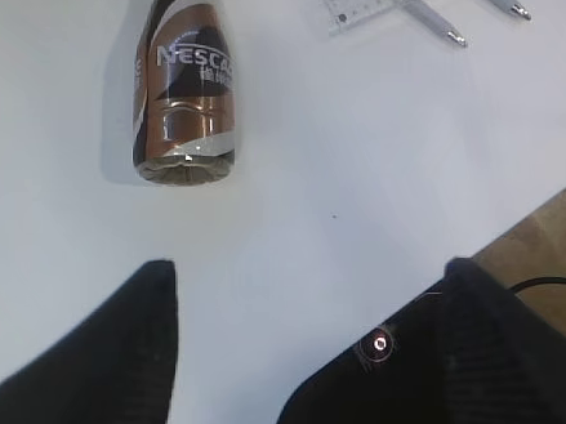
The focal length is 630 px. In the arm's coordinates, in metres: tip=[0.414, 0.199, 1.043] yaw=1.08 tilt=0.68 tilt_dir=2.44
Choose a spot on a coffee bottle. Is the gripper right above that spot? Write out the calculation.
Coffee bottle: pixel (185, 101)
Going straight down, the gripper lands at: (225, 321)
Gap right in the image ≈ -0.031 m
Gap up in the image ≈ 0.116 m
Image right, in the arm's axes = (cos(yaw), sin(yaw)) = (cos(1.08), sin(1.08)) = (0.471, 0.882)
Image up, in the arm's axes = (-sin(yaw), cos(yaw)) = (-0.882, 0.471)
Move = gap right · image right + gap up · image up = -0.031 · (0.471, 0.882) + 0.116 · (-0.882, 0.471) = (-0.117, 0.027) m
Goal = tip + move = (0.414, 0.199) + (-0.117, 0.027) = (0.297, 0.226) m
Length of the move = √((-0.117)² + 0.027²) = 0.120 m
Lined up (within 0.02 m)? 0.120 ≥ 0.02, so no
